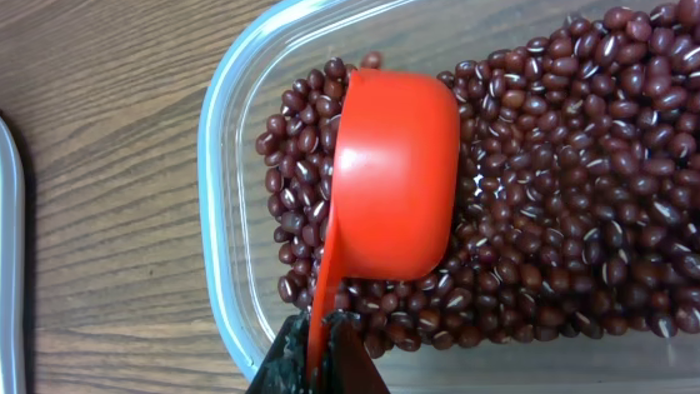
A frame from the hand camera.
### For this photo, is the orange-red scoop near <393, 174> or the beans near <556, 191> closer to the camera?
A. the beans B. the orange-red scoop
B

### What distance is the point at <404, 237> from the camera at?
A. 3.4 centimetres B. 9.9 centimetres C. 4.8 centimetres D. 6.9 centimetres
B

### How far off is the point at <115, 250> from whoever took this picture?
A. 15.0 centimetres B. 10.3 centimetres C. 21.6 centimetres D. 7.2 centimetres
C

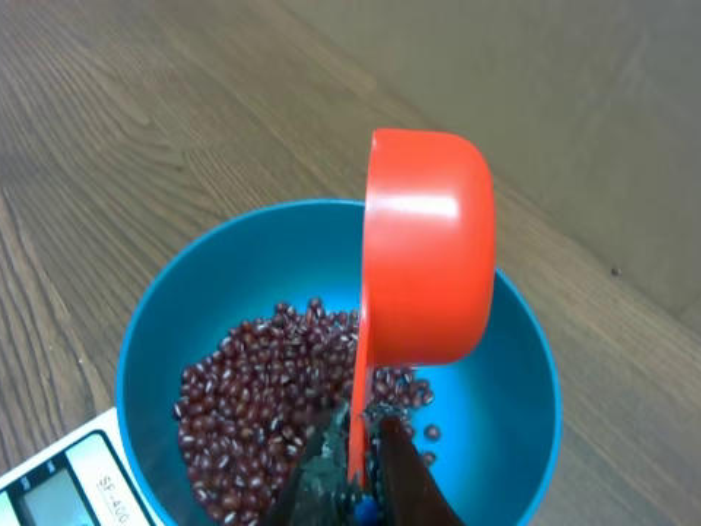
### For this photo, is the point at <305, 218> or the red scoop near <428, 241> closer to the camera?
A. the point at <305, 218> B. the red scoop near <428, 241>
B

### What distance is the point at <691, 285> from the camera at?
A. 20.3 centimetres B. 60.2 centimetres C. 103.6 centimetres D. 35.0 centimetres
D

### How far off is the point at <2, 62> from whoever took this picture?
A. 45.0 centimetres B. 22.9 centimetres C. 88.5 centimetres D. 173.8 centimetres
A

